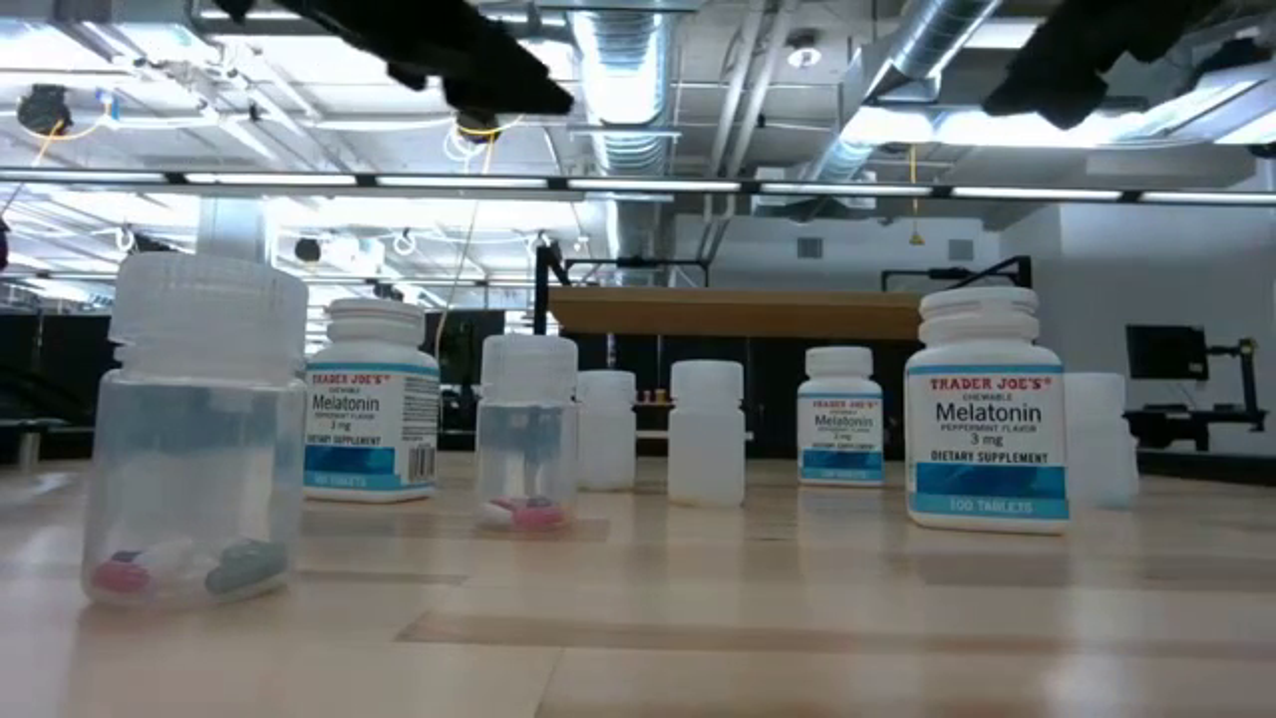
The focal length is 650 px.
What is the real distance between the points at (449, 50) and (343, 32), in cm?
5.3
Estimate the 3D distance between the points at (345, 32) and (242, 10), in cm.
15.1
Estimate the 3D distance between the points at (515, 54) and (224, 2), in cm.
19.0
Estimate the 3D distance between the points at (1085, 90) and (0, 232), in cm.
66.9
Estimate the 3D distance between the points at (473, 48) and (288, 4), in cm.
13.3
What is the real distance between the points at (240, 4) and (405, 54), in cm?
14.6
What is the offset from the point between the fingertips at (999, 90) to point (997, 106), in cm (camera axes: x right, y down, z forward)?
0.9, 0.2, 1.8
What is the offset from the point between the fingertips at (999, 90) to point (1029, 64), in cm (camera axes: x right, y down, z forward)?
0.3, -0.4, -2.4
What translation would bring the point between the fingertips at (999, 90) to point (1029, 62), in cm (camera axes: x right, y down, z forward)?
0.3, -0.5, -2.4
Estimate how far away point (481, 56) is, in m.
0.333
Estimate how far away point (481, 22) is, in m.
0.329
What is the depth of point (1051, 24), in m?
0.347
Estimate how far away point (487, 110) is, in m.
0.403
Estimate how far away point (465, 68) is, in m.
0.334
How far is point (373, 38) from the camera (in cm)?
35.4
